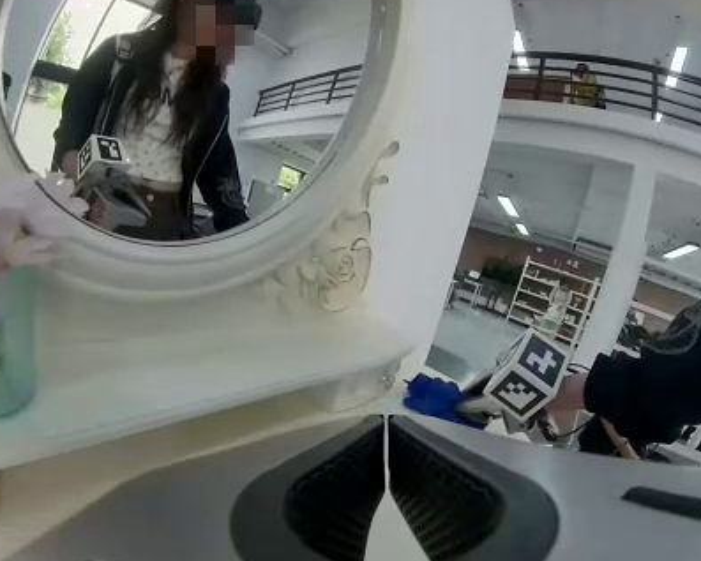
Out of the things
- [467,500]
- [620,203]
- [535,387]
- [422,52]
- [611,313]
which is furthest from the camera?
[620,203]

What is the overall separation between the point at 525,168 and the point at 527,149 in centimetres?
79.5

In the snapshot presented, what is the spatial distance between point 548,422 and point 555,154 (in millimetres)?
3021

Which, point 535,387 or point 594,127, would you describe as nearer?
point 535,387

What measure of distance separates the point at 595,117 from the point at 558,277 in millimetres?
2894

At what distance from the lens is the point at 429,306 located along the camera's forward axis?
2.657ft

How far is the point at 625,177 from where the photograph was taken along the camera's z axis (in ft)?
5.711

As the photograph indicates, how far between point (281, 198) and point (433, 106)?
0.364 m

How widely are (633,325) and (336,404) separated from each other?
2987 millimetres

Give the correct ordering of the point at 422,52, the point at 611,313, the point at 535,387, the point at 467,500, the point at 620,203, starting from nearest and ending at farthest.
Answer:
the point at 467,500 < the point at 535,387 < the point at 422,52 < the point at 611,313 < the point at 620,203

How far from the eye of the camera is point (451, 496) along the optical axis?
2.49 inches

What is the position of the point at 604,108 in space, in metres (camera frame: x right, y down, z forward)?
(2.623, -1.892, 1.768)

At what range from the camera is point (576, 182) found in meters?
2.562

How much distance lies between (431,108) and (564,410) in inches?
22.30

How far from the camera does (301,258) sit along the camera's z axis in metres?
0.373

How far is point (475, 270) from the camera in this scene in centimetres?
457.2

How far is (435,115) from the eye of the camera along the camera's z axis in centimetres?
48.1

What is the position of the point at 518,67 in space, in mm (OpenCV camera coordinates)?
(1886, -2570, 2269)

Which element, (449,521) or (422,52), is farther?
(422,52)

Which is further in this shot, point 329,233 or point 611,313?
point 611,313

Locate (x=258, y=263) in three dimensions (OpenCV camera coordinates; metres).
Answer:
(-0.108, -0.020, 0.313)

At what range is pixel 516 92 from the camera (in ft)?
7.614

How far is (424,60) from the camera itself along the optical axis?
391 mm
